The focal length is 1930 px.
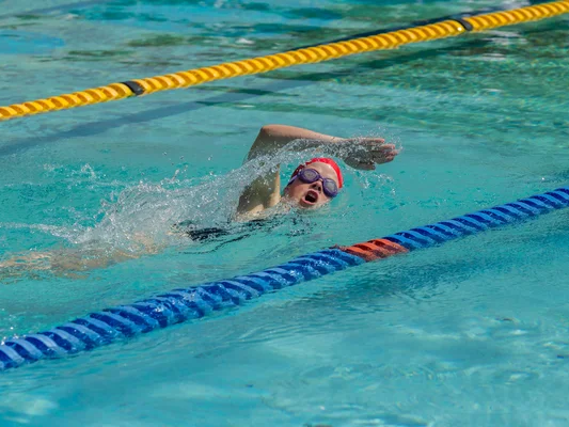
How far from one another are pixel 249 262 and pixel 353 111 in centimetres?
427

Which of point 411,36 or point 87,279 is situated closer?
point 87,279

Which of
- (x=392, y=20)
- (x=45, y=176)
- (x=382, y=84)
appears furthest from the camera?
(x=392, y=20)

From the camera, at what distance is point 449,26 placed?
14530mm

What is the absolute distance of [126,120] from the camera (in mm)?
12016

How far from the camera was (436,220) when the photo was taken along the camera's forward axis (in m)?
9.04

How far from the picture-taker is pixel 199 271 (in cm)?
768

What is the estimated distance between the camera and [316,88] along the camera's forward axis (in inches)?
519

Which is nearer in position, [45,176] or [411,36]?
[45,176]

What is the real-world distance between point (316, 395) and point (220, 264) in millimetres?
2301

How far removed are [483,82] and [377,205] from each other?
3821mm

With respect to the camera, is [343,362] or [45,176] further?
[45,176]

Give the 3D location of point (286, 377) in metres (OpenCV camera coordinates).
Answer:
(0.01, 0.50, 5.91)

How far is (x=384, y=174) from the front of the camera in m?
10.3

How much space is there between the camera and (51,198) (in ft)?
31.6

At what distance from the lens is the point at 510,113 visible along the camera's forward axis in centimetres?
1201

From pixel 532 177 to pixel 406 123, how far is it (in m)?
1.88

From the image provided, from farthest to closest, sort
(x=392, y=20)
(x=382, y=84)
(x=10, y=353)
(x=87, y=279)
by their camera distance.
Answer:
(x=392, y=20) > (x=382, y=84) > (x=87, y=279) > (x=10, y=353)

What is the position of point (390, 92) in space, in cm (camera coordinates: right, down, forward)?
(71, -81, 1293)

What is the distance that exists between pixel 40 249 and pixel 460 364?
287 cm

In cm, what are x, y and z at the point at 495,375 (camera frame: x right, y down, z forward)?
(64, 49, 588)

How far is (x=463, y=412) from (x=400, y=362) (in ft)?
2.08

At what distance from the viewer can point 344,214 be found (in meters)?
9.23
